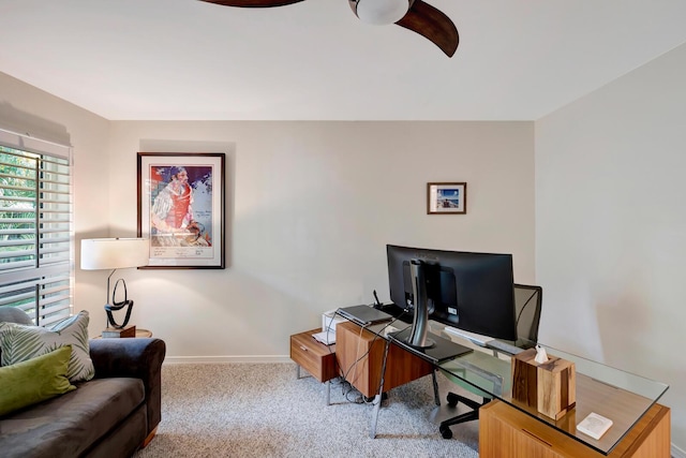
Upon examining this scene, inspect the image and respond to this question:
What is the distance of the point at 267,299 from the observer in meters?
2.73

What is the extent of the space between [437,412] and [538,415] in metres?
1.15

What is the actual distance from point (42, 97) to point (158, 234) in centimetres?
130

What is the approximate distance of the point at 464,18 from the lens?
137 cm

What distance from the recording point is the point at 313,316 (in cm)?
274

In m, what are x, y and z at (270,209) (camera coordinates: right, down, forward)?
(-0.71, -0.19, 2.72)

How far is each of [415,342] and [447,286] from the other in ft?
1.28

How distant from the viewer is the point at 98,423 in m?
1.33

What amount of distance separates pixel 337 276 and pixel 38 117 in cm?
267

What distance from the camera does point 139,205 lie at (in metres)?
2.65

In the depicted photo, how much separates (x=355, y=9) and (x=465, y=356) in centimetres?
172

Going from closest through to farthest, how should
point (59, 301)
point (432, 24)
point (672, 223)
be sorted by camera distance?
point (432, 24) → point (672, 223) → point (59, 301)

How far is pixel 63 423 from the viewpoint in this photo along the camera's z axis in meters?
1.23

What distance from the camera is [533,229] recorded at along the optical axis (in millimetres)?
2699

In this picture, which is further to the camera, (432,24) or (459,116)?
(459,116)

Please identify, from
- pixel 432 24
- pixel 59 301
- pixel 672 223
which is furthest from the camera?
pixel 59 301

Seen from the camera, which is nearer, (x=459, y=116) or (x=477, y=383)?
(x=477, y=383)

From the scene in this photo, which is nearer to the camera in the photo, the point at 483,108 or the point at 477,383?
the point at 477,383

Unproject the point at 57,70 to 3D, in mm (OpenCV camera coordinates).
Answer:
(-1889, -1049, 1835)

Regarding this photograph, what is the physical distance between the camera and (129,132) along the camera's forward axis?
105 inches

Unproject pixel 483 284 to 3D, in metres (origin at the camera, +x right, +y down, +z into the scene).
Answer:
(0.64, 0.25, 1.26)

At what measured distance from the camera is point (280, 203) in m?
2.72

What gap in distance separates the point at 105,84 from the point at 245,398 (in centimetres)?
256
